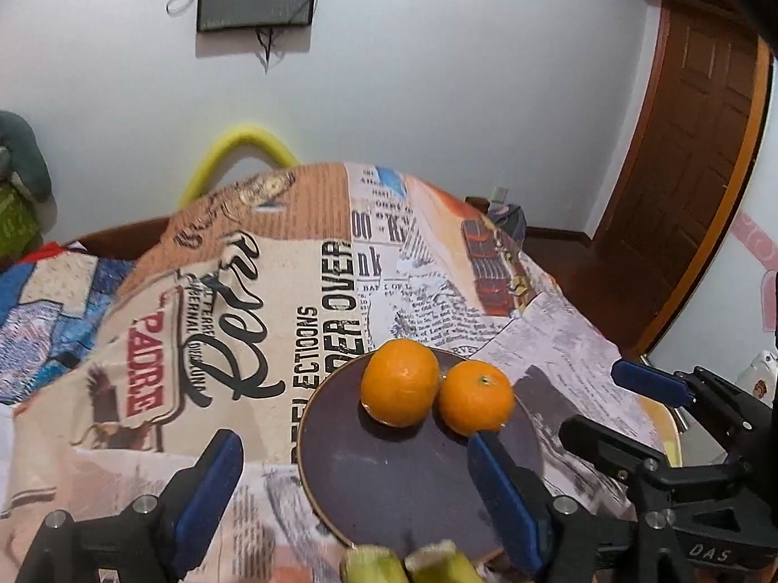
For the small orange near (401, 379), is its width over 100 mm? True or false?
False
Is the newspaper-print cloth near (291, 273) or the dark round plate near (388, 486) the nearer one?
The dark round plate
